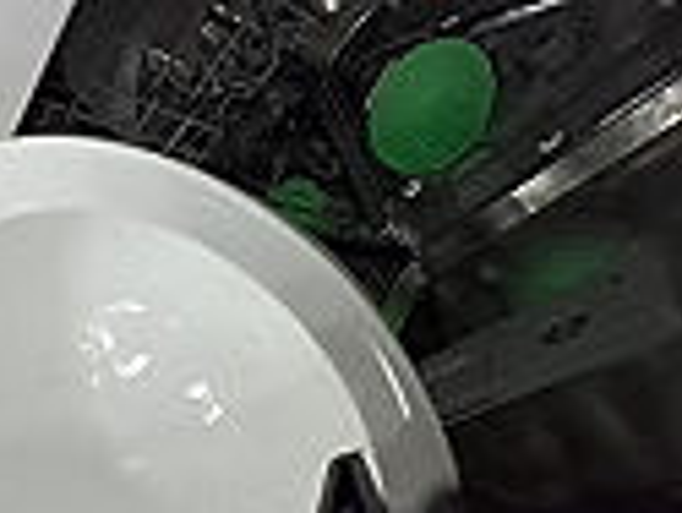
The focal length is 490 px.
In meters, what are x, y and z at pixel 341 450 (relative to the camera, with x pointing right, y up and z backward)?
(0.000, -0.066, -0.167)

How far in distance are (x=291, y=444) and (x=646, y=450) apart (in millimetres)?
125

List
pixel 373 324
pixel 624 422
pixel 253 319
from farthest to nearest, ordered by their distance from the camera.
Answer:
1. pixel 624 422
2. pixel 253 319
3. pixel 373 324

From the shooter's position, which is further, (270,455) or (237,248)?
(270,455)

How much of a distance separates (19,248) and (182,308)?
0.189 feet

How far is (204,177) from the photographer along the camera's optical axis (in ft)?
0.48

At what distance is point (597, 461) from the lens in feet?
0.65

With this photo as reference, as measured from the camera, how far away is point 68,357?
0.561ft

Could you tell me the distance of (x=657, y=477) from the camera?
171mm

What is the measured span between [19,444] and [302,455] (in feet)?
0.33

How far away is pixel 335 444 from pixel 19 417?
11.4 cm

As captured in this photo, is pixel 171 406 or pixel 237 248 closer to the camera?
pixel 237 248

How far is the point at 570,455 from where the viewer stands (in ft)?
0.69

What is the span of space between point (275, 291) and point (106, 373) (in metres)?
0.08

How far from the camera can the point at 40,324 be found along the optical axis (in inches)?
6.59

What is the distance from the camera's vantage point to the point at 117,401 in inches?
6.82

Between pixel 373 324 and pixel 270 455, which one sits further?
pixel 270 455

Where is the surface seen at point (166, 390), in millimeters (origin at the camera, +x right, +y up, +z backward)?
(-63, -48, -174)

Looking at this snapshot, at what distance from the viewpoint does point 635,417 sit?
19.3 centimetres

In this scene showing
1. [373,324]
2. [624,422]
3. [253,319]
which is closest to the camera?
[373,324]

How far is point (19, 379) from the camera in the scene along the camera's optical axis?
0.17 metres

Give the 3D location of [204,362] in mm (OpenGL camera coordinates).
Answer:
(-49, -38, -175)
